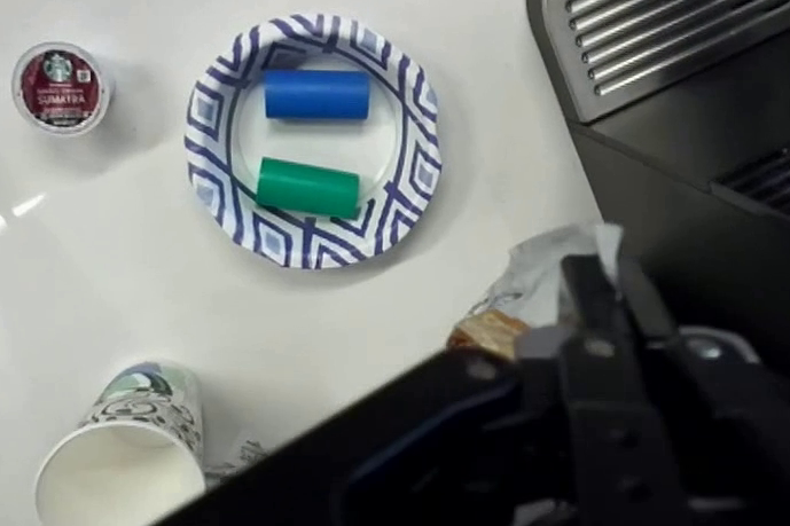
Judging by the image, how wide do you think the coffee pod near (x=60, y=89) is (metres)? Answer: 0.05 m
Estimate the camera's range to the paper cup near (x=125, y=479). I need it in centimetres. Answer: 52 cm
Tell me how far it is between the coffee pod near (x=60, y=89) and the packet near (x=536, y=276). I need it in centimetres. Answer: 37 cm
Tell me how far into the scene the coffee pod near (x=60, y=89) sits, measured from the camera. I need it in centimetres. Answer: 45 cm
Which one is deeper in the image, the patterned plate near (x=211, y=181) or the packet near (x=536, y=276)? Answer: The patterned plate
